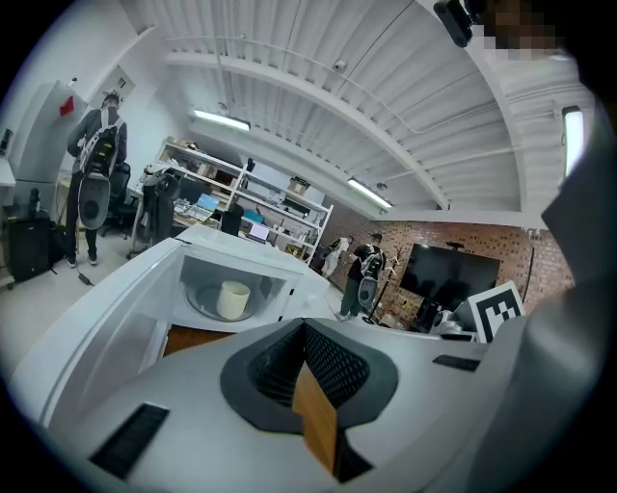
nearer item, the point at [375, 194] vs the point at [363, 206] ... The point at [375, 194].
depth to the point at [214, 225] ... 2.09 meters.
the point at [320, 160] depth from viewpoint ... 3.02 meters.
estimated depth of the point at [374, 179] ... 2.98 meters.
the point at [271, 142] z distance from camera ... 2.69 meters.
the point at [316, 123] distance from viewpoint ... 2.02 meters.
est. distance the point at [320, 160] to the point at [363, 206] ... 1.81 meters.
